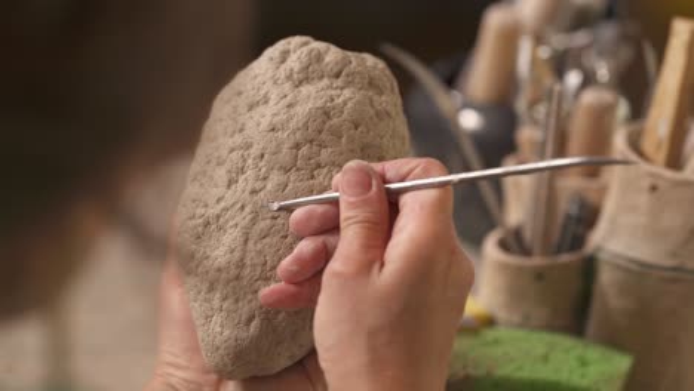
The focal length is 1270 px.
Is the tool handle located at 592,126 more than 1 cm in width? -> Yep.
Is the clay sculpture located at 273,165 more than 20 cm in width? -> Nope.
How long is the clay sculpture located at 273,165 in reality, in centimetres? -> 16.5 cm.
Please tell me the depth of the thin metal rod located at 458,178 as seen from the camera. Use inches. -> 22.6 in.
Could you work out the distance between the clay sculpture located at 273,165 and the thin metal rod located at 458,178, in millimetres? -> 98 mm.
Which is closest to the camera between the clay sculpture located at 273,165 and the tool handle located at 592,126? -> The clay sculpture.
